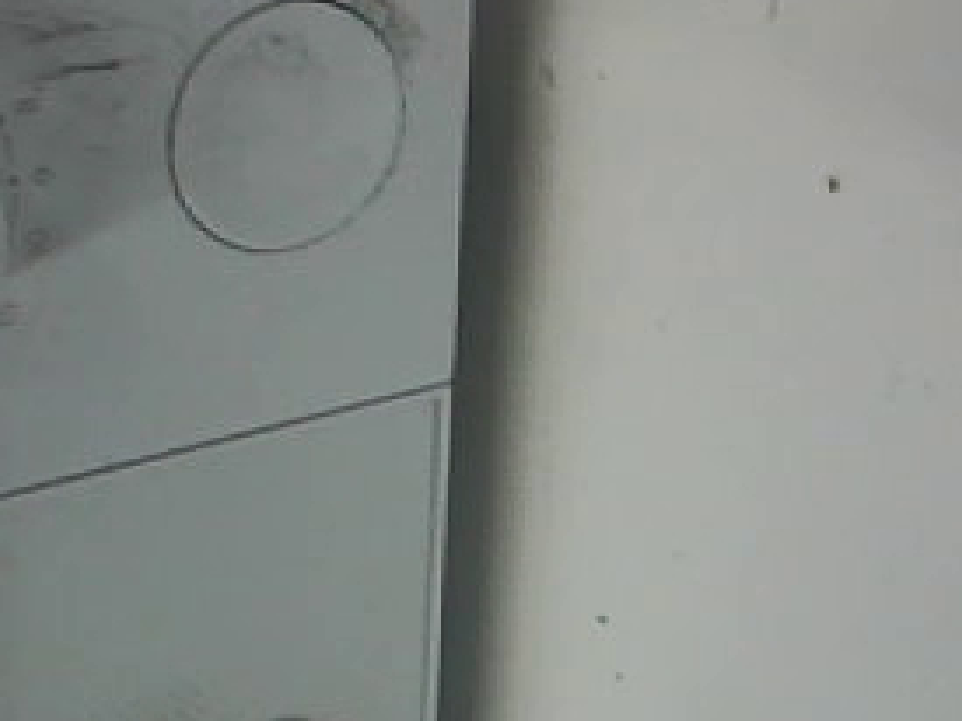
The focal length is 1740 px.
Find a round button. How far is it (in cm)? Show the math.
Pixel: (288, 124)
Opposite edges: (286, 1), (286, 250)
Apparent size = 250 - 1 = 249 px
Real size ≈ 3.4 cm
Distance from the camera = focal length × real size / apparent size = 1740 × 3.4 / 249 = 23.8 cm
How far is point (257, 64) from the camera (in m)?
0.23
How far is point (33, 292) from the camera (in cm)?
23.0
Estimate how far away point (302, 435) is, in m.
0.26
